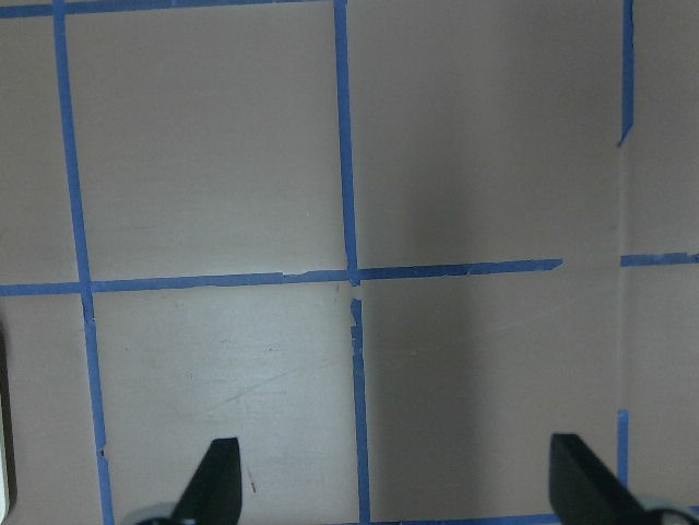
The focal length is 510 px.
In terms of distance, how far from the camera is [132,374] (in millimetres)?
463

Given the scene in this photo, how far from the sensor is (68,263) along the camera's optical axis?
0.45 meters

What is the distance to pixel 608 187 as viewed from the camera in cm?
44.4

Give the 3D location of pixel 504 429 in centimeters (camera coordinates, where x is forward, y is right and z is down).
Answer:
(46.6, 13.8, 15.4)

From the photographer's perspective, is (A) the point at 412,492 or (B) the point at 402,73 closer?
(B) the point at 402,73

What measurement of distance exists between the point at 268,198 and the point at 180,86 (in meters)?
0.12

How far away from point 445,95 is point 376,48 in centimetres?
7.2

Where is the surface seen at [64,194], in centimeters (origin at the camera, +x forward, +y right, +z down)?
(44.7, -25.7, -6.0)

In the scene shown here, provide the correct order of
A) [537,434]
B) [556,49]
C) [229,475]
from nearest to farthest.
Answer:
[229,475], [556,49], [537,434]

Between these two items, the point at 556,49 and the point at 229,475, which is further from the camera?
the point at 556,49

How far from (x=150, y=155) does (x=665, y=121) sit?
17.78 inches

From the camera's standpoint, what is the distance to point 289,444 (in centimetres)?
46.9

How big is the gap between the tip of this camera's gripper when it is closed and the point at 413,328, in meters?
0.30

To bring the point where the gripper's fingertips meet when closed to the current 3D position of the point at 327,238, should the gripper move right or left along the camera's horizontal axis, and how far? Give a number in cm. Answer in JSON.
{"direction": "left", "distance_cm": 3.6}

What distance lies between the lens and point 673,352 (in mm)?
458

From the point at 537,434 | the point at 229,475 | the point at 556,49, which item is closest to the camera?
the point at 229,475

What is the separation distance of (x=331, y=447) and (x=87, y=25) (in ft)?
1.41

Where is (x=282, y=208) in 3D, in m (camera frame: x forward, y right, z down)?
(0.448, -0.064, -0.047)

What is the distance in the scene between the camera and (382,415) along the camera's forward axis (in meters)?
0.47

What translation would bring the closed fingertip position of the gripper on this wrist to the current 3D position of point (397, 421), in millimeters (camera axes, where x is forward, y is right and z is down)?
(306, 27, 89)

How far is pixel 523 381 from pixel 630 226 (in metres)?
0.17

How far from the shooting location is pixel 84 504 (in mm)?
475

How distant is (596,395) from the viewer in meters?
0.46

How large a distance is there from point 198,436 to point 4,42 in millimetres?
388

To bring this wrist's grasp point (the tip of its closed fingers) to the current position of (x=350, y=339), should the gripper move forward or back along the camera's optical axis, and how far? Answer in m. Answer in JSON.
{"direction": "forward", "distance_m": 0.298}

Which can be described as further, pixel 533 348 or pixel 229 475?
pixel 533 348

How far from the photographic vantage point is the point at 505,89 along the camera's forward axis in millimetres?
437
